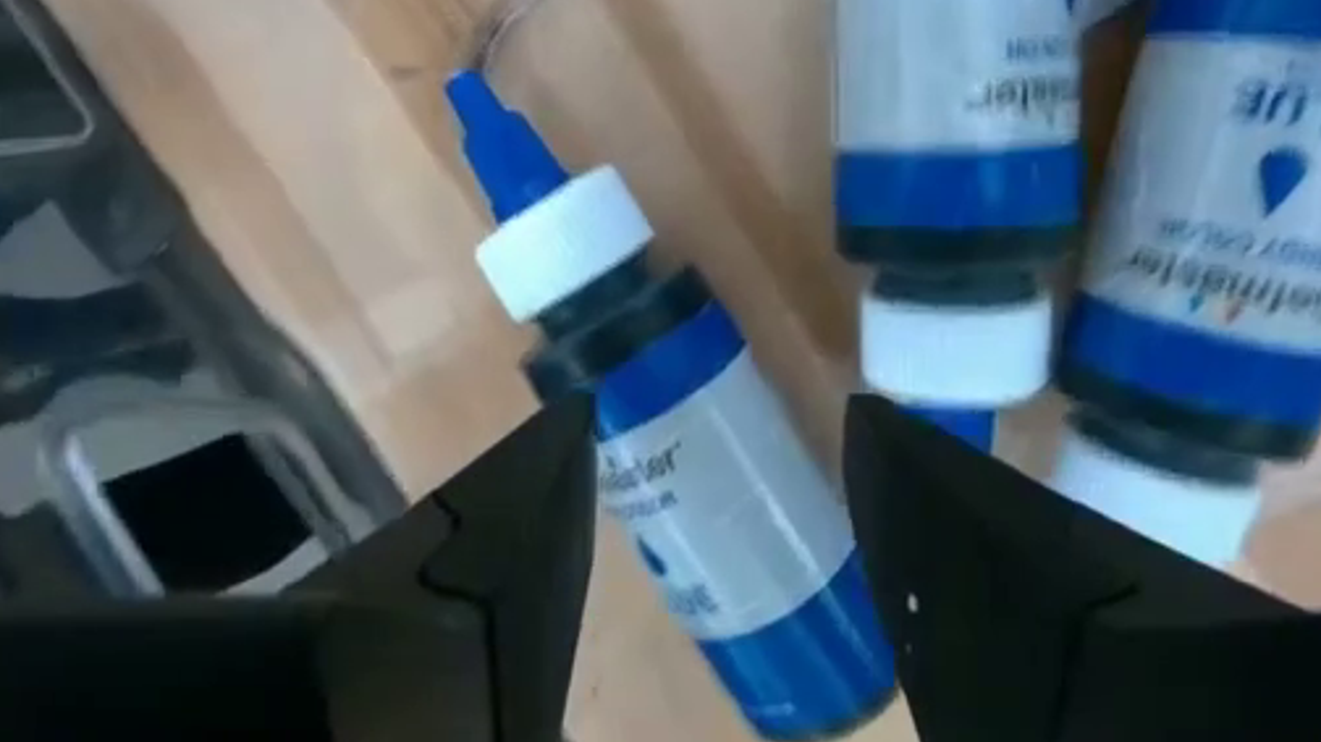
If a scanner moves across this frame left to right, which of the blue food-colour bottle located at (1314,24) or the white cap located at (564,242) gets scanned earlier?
The white cap
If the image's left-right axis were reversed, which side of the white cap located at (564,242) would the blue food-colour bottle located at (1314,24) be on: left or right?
Left
